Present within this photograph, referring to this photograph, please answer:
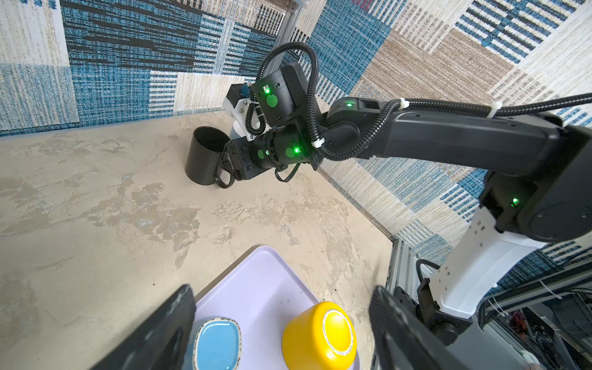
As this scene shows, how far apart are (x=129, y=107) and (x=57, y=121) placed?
12.9 cm

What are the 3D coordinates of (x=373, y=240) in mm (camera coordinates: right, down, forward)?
(269, 177, 640)

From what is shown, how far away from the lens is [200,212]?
0.42 metres

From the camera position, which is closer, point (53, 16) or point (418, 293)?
point (53, 16)

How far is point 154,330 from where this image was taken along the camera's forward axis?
67mm

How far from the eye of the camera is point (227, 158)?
40.8cm

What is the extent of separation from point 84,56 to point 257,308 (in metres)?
0.52

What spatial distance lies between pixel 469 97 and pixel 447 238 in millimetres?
399

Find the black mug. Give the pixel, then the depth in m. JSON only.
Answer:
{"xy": [205, 156], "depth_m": 0.413}

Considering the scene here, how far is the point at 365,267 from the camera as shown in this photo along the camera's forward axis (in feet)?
1.79

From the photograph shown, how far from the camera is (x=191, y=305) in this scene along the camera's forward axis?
0.09 metres

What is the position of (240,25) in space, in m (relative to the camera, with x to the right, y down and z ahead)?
(-0.131, -0.422, 0.605)

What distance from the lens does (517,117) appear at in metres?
0.23

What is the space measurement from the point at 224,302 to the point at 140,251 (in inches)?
6.01

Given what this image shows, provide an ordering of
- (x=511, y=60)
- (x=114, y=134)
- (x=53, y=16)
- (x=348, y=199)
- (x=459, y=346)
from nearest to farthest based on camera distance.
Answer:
(x=53, y=16), (x=114, y=134), (x=511, y=60), (x=459, y=346), (x=348, y=199)

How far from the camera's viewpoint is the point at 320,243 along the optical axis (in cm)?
52.8

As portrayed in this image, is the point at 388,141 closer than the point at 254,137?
Yes

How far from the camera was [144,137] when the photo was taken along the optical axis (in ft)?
1.56
